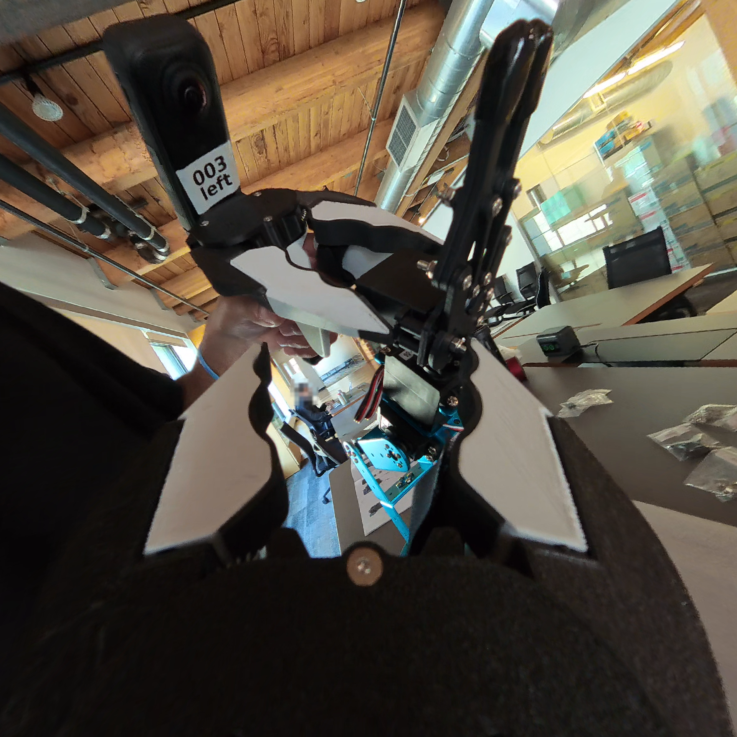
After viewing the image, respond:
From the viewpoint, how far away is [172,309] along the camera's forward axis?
460.8cm

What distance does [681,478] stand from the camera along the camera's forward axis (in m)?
0.304

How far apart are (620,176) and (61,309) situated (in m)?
5.691

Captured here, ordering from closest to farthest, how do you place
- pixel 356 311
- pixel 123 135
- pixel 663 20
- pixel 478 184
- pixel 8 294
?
pixel 478 184 → pixel 356 311 → pixel 8 294 → pixel 123 135 → pixel 663 20

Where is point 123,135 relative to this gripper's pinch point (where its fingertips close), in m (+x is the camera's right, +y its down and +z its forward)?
(-1.682, -1.583, 1.971)

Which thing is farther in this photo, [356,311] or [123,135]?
[123,135]

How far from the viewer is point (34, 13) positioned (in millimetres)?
1220

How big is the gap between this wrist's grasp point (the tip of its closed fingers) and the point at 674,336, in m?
0.671

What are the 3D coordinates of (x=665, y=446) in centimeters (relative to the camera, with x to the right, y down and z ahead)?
(33.1, 8.7, 34.6)

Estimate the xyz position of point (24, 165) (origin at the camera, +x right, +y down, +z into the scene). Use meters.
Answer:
(-2.218, -1.307, 1.993)

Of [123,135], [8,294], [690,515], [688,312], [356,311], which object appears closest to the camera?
[356,311]

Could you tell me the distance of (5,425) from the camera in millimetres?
178

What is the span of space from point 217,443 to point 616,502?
0.093 meters

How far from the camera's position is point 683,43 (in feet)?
8.901

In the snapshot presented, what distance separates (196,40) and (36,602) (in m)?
0.275

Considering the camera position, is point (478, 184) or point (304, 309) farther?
point (304, 309)

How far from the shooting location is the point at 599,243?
4.166 m

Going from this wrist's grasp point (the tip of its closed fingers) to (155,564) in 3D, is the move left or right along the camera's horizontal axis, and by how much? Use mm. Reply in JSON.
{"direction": "left", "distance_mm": 37}

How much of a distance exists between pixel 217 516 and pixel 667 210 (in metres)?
4.978

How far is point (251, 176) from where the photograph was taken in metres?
3.286

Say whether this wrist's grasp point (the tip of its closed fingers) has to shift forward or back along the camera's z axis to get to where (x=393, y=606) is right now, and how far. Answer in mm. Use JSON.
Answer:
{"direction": "back", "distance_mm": 105}

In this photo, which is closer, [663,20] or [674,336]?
[674,336]

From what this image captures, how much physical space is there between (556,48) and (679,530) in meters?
3.198

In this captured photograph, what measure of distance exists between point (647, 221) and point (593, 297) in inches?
96.42

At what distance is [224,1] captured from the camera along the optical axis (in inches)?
69.02

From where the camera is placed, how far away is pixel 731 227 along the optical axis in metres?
3.016

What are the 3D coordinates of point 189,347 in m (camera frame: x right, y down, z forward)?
(-2.686, -0.320, 4.638)
